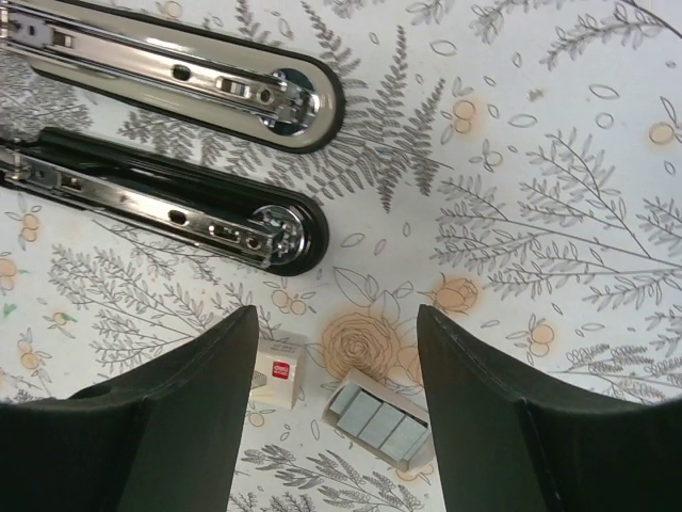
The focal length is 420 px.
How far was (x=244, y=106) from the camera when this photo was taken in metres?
0.171

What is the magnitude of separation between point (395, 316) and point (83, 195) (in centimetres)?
15.8

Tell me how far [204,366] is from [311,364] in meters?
0.137

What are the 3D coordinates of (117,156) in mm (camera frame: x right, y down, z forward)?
(-109, -51, 203)

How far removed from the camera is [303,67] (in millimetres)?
178

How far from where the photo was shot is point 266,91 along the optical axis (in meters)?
0.165

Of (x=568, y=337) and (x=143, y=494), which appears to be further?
(x=568, y=337)

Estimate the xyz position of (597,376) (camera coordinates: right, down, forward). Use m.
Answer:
(0.121, 0.055, 0.197)

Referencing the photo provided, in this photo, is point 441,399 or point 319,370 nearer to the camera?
point 441,399

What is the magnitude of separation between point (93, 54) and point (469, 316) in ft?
0.664

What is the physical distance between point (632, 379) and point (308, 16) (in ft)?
0.725

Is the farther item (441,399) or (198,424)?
(441,399)

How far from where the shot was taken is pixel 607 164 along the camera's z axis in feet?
0.568

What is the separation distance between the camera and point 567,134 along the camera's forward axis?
0.173 metres

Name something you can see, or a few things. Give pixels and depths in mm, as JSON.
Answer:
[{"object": "stapler", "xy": [160, 213], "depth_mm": 186}, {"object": "table", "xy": [555, 159], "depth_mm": 176}, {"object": "staples", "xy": [377, 421], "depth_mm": 210}]

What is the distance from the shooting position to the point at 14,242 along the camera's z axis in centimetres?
23.9

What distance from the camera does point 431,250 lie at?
196 mm

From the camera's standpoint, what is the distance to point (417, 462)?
0.223 meters
